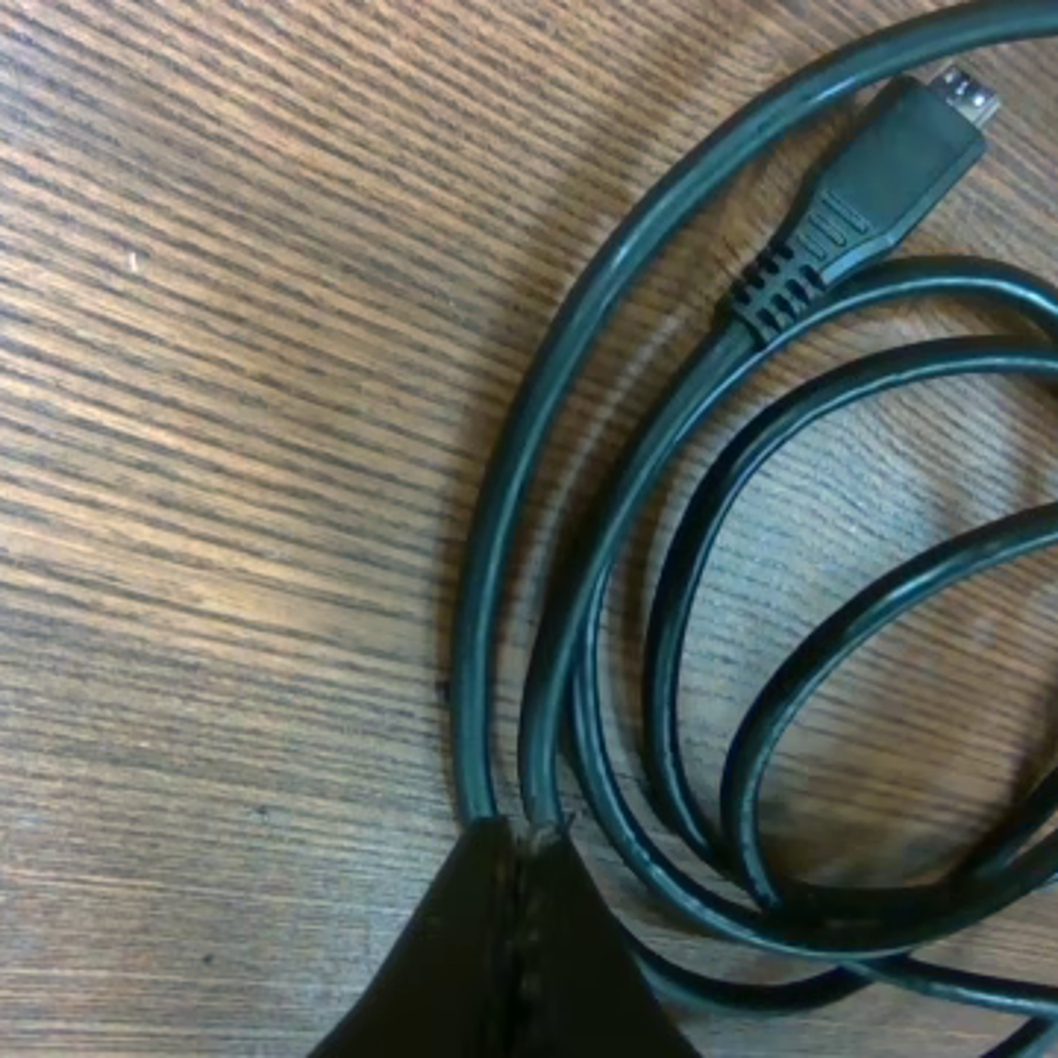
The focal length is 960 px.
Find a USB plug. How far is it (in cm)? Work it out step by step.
Location: (874, 186)
Opposite edges: (748, 322), (972, 78)
Size in pixels = sqrt((972 - 748)**2 + (322 - 78)**2) = 331 px
Real size ~ 4.2 cm
Distance from the camera = focal length * real size / size in pixels = 960 * 4.2 / 331 = 12.2 cm
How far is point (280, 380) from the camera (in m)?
0.113
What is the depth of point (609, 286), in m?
0.117
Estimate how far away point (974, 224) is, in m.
0.146
